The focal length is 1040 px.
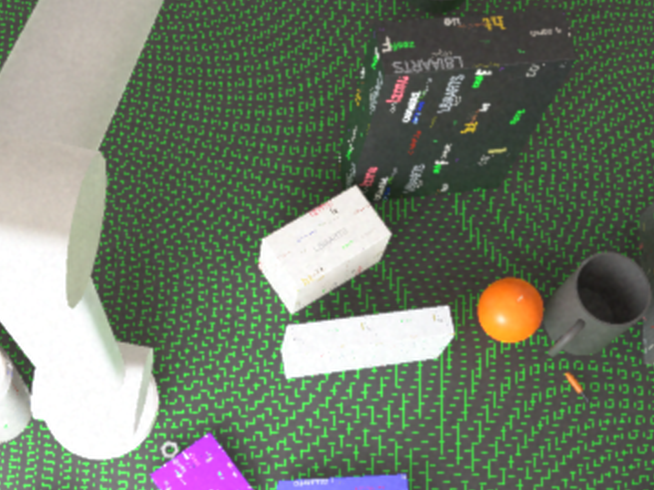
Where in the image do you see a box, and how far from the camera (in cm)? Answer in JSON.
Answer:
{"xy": [204, 487], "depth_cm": 105.9}

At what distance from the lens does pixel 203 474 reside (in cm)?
106.4

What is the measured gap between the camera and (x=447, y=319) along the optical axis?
1091 mm

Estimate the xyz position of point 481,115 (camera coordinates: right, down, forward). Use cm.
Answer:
(15.8, -13.0, 107.8)

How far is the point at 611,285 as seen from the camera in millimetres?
1182

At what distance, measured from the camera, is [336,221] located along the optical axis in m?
1.128

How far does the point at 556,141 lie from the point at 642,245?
0.165 meters

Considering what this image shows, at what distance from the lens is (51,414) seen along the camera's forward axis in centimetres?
98.9

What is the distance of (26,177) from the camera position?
546 millimetres

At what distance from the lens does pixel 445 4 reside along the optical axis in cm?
132.4

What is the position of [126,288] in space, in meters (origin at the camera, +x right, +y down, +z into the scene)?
(-0.221, 0.049, 1.156)

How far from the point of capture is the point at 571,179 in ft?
4.180
